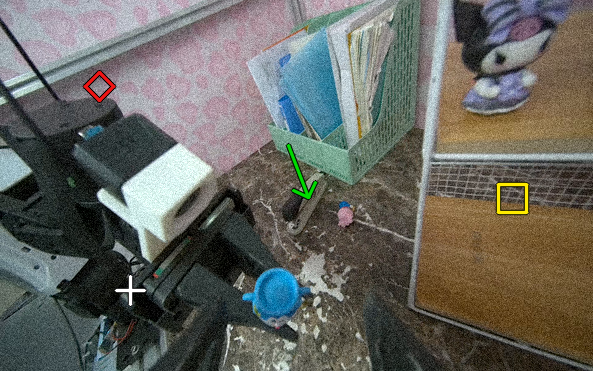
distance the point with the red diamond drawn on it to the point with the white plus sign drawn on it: 60.7 cm
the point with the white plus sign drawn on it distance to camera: 12.6 cm
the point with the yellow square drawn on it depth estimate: 33.8 cm
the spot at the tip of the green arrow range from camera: 45.5 cm
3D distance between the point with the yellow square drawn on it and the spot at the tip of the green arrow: 34.4 cm
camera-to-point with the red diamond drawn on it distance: 50.6 cm
